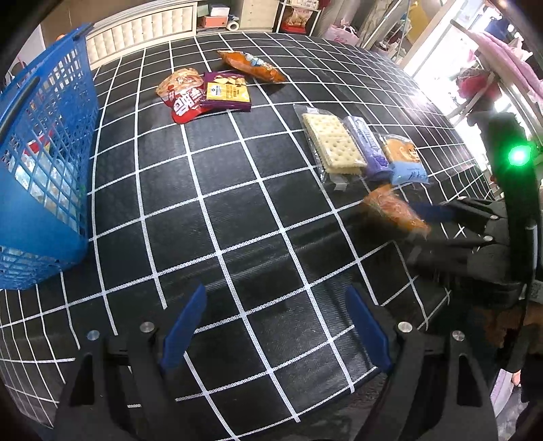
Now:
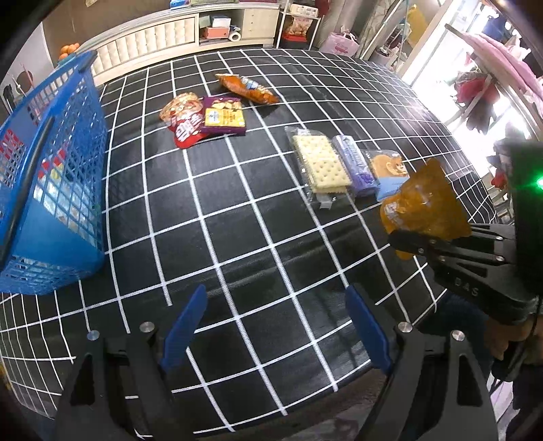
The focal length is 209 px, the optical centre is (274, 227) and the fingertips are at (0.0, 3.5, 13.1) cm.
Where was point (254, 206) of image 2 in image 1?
[261, 185]
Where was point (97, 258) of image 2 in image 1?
[80, 246]
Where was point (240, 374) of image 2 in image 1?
[249, 379]
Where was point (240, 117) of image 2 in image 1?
[244, 92]
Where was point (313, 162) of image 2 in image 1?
[325, 140]
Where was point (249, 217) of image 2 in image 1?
[256, 197]
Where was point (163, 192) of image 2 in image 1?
[157, 170]
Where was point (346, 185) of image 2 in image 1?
[361, 166]
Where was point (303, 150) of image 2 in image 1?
[315, 128]
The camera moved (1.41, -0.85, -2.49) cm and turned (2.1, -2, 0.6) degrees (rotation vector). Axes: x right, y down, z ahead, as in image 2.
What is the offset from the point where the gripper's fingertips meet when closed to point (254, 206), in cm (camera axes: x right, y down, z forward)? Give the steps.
Same point in image 1: (261, 185)
Lens distortion: small
Without the rotation = (261, 185) rotated by (-2.1, 2, -0.6) degrees = (268, 193)
Disparity in x = 268 - 254 = 14 px
Pixels from centre = 268 - 274 = -6 px
Depth = (focal length × move right - pixels from centre × move ahead) / disparity = (209 × 1.41 - (-6) × (-2.49)) / 14 = (294.69 - 14.94) / 14 = 279.75 / 14 = 20.0 cm
Right of the camera = (x - centre x) × depth / focal length = (254 - 274) × 20.0 / 209 = -1.9 cm
Down from the camera = (y - centre y) × depth / focal length = (206 - 227) × 20.0 / 209 = -2.0 cm
From the fingertips = (right, down, depth) - fingertips = (-1.9, -2.0, 20.0) - (0.0, 3.5, 13.1) = (-1.9, -5.5, 6.9) cm
Between the fingers? no
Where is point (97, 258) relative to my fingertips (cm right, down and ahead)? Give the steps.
Same point in image 1: (80, 246)
Lens distortion: too large to triangulate
Depth ≈ 14.0 cm
Right of the camera ≈ -16.4 cm
Down from the camera ≈ 2.9 cm
From the fingertips = (right, down, depth) - fingertips = (-16.4, 2.9, 14.0) - (0.0, 3.5, 13.1) = (-16.4, -0.6, 0.9) cm
Between the fingers? no
